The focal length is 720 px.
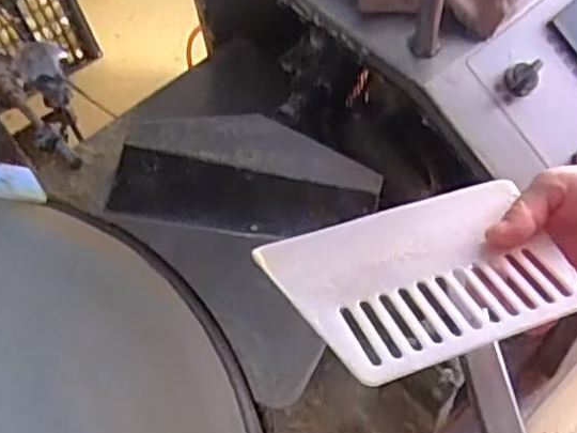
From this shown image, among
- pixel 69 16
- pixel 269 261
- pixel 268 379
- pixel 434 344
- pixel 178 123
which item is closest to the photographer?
pixel 434 344

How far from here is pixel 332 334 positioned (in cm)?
36.0

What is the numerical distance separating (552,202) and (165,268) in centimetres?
39.1

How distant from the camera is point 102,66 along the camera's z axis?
5.841ft

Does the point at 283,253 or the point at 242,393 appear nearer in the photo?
the point at 283,253

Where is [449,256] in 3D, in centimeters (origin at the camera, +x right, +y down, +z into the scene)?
(9.2, 2.3, 40.5)

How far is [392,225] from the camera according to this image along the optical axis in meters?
0.427

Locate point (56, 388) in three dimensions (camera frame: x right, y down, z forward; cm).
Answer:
(-20.5, 15.2, 64.9)

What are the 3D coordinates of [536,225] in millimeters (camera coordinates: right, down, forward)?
(144, 5, 407)

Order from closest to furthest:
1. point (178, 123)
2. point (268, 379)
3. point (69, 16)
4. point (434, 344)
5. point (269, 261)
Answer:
point (434, 344), point (269, 261), point (268, 379), point (178, 123), point (69, 16)

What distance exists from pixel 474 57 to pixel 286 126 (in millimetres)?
195

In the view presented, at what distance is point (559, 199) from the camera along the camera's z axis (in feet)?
1.349

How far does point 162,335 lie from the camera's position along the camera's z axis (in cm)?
65.8

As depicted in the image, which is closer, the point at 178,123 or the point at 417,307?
the point at 417,307

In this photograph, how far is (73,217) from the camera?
0.723 metres

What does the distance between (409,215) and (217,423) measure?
284mm

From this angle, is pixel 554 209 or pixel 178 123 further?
pixel 178 123

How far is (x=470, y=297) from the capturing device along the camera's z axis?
383 mm

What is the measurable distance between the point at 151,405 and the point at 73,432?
0.070 meters

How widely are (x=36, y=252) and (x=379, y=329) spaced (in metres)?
0.447

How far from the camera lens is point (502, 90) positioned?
630 mm

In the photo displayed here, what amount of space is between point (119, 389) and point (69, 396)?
43 millimetres

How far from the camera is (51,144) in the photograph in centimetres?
84.2
